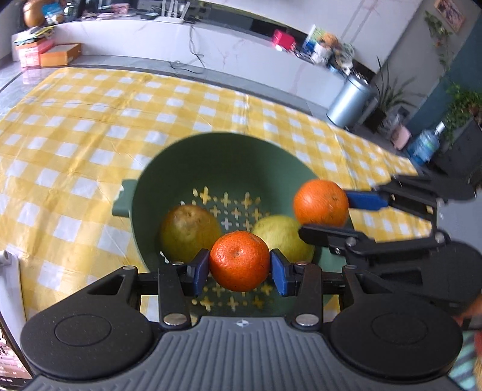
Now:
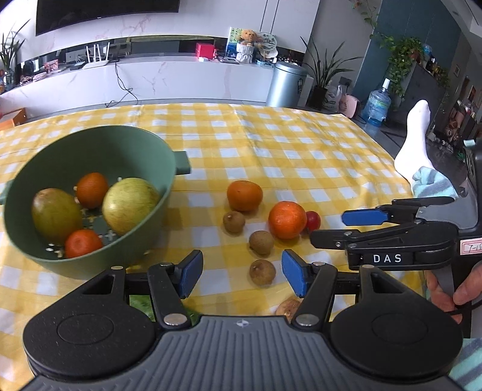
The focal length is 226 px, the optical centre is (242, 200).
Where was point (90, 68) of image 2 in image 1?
[163, 22]
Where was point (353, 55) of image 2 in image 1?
[419, 91]
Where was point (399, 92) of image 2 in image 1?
[449, 139]
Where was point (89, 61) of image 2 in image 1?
[163, 14]
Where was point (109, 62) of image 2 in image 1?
[184, 21]
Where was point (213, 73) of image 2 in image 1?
[286, 65]
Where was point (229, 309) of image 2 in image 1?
hidden
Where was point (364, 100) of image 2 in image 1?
[415, 135]
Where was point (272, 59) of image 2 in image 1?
[345, 69]
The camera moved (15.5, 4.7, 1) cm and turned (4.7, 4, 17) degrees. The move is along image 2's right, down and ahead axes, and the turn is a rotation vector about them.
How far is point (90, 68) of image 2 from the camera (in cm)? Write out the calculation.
In image 1: (163, 22)
Lens distortion: too large to triangulate
Depth by eye ≈ 110.2 cm
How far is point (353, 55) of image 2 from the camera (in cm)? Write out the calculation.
In image 1: (419, 91)
Lens distortion: too large to triangulate
Depth by eye ≈ 178.5 cm
